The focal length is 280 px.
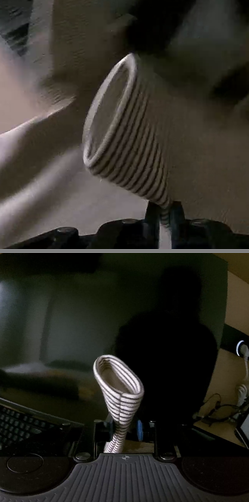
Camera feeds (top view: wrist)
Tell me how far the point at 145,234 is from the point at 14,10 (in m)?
0.489

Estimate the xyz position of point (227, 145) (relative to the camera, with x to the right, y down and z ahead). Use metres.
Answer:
(0.134, 0.026, 0.362)

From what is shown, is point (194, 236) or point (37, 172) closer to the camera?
point (194, 236)

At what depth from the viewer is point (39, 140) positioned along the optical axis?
0.280 m

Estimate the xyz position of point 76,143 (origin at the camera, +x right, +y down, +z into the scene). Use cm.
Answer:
(-5.1, 1.9, 30.1)

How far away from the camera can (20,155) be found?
0.862 ft

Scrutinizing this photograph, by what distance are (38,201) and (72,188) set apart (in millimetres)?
35

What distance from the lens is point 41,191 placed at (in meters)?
0.250

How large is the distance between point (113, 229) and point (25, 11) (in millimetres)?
469

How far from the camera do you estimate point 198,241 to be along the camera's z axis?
8.6cm

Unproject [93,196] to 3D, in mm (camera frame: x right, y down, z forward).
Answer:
(-29, 66, 261)

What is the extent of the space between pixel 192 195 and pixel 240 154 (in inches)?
4.23

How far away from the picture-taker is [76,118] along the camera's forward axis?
0.320 m

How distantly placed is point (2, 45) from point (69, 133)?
8.42 inches

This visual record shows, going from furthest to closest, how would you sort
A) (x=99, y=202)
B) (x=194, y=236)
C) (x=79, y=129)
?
(x=79, y=129) → (x=99, y=202) → (x=194, y=236)

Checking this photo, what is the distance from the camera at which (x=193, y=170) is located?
12.46 inches

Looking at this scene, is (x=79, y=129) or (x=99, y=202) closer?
(x=99, y=202)

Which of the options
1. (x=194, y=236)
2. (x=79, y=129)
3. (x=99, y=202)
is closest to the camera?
(x=194, y=236)

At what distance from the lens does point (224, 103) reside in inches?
16.67

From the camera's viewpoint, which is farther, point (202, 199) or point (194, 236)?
point (202, 199)

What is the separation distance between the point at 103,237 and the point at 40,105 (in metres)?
0.282

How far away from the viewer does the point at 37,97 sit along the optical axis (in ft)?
1.160

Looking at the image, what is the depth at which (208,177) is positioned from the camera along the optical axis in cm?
31.2
